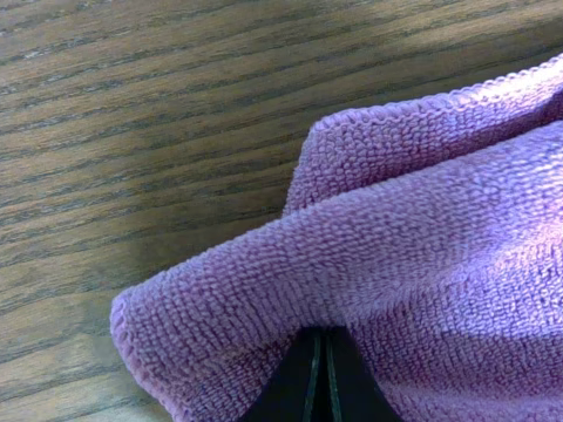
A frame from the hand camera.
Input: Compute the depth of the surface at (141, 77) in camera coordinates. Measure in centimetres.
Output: Approximately 9.9 centimetres
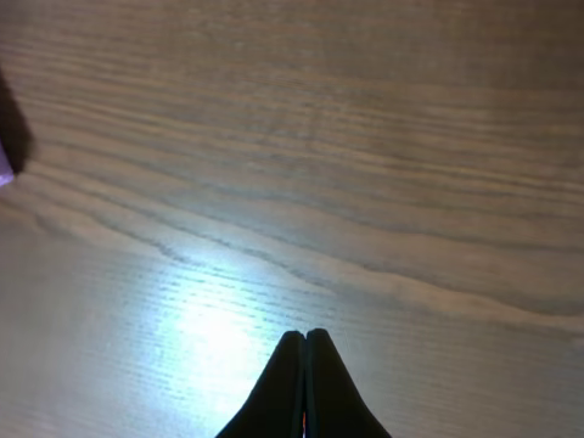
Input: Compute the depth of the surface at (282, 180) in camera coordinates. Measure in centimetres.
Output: Approximately 23.4 centimetres
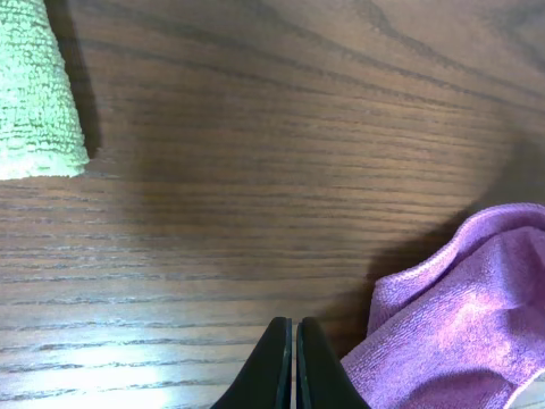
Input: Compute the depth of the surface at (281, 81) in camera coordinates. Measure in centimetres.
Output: Approximately 19.1 centimetres
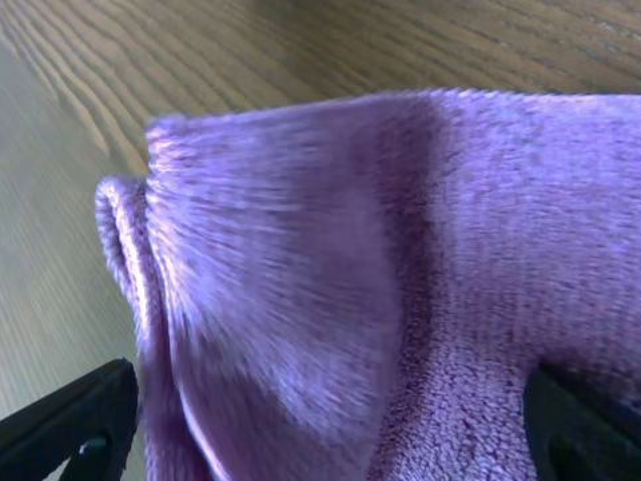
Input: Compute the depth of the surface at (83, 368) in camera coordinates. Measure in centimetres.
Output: Approximately 23.0 centimetres
